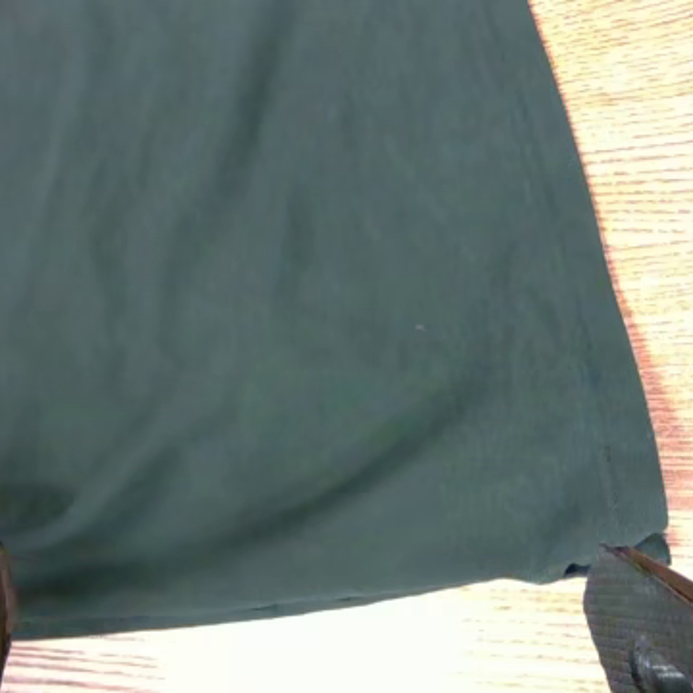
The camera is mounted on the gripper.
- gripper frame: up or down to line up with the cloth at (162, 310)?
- Down
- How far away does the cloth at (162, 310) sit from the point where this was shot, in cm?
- 28.1 cm
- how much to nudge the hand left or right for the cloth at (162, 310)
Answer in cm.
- Left 6.9 cm
